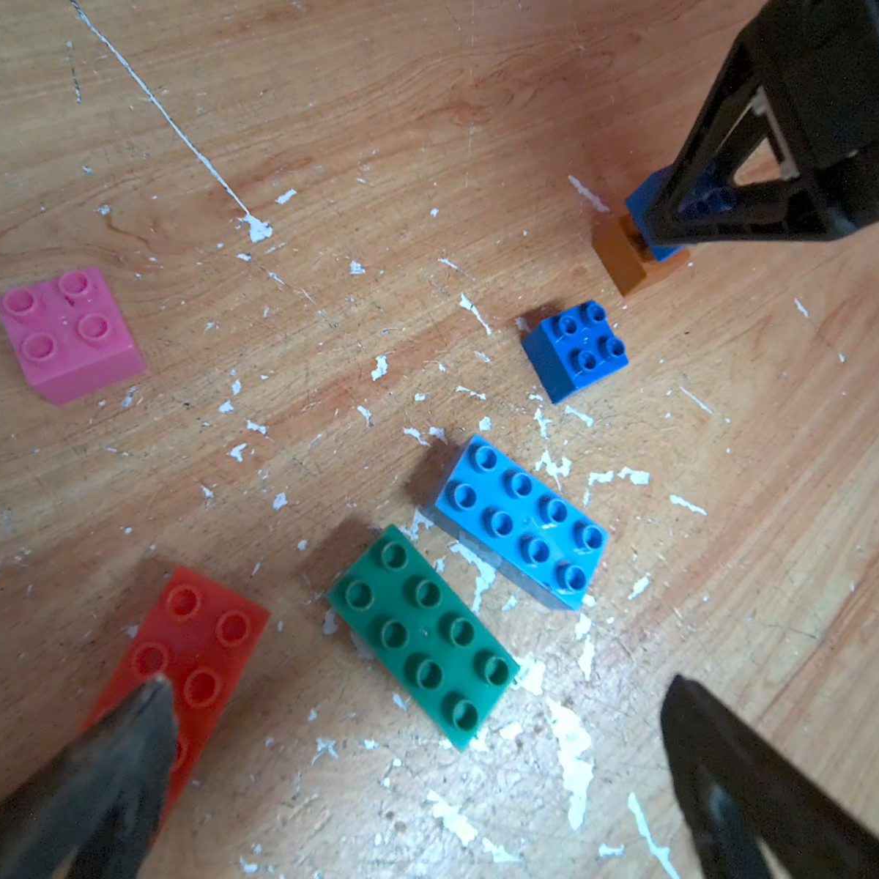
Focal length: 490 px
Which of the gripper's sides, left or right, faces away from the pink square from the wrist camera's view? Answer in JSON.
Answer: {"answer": "right"}
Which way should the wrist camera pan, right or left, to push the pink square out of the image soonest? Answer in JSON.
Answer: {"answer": "right"}
